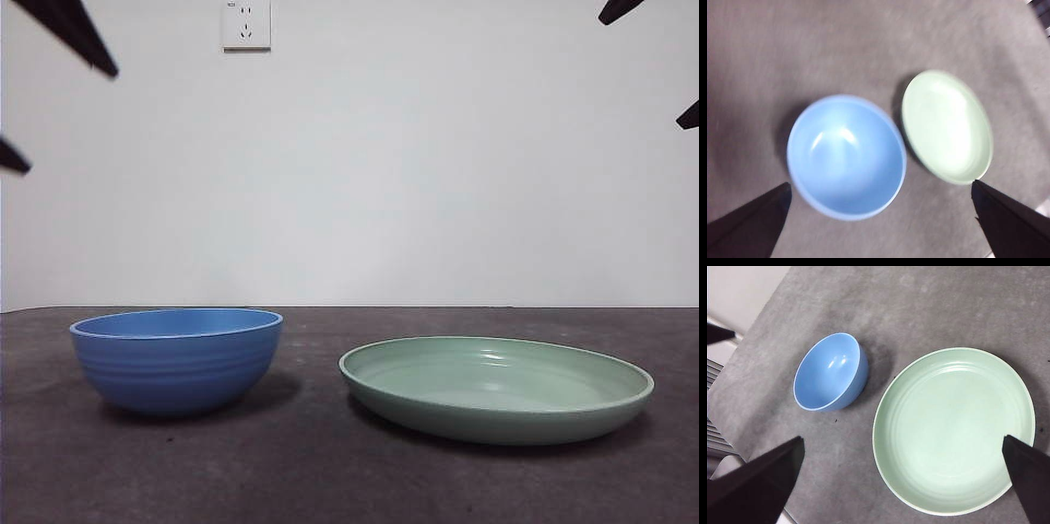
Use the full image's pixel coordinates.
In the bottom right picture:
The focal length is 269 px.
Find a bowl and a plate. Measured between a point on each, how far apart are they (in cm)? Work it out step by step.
Bowl: at (830, 372), depth ≈ 48.9 cm
Plate: at (953, 429), depth ≈ 33.1 cm
Difference in the image plane ≈ 20.8 cm
Depth difference = 48.9 - 33.1 = 15.8 cm
Straight-line distance = sqrt(difference in the image plane^2 + depth difference^2) = sqrt(20.8^2 + 15.8^2) = 26.1 cm
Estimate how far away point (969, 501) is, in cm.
27.9
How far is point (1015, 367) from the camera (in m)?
0.331
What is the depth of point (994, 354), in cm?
35.2
